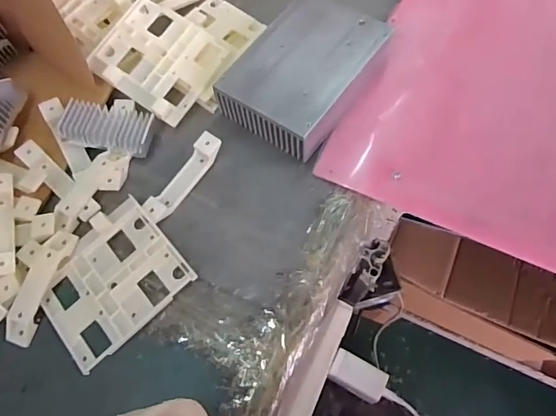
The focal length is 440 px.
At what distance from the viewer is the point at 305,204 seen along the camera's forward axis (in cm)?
45.2

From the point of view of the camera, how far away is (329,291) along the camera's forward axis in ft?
1.390

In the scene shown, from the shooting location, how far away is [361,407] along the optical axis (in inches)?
41.89

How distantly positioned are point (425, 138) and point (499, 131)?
80 millimetres

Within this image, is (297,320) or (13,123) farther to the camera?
(13,123)

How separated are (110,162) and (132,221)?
71mm

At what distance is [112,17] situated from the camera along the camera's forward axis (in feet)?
1.752

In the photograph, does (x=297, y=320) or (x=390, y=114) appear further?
(x=390, y=114)

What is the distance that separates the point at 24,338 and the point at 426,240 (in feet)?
1.861

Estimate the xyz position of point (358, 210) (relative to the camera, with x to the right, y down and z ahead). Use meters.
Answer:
(0.081, 0.002, 0.452)

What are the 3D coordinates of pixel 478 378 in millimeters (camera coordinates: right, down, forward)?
(471, 401, 1088)

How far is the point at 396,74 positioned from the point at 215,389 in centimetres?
37.8

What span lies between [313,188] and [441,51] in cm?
22.6

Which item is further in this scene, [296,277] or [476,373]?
[476,373]

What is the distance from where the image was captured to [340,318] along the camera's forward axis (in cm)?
47.4

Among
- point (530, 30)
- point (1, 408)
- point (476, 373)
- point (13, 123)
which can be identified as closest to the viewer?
point (1, 408)

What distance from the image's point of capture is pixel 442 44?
1.693ft

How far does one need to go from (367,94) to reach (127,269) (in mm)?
314

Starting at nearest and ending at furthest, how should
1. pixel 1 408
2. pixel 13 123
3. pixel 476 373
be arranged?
pixel 1 408
pixel 13 123
pixel 476 373

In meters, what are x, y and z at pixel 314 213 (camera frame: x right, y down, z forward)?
(0.036, 0.005, 0.449)

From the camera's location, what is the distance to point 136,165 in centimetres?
48.1

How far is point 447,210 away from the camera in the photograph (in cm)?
45.0

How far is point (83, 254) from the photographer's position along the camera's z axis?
427 millimetres
